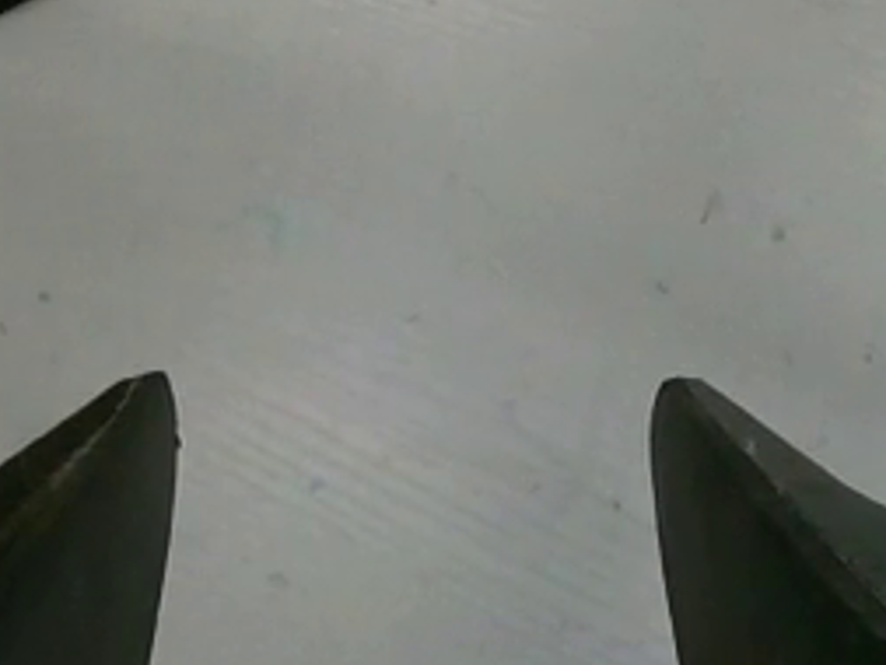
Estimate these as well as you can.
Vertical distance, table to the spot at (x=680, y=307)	0.0 cm
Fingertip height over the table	16.2 cm
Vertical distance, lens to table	30.2 cm
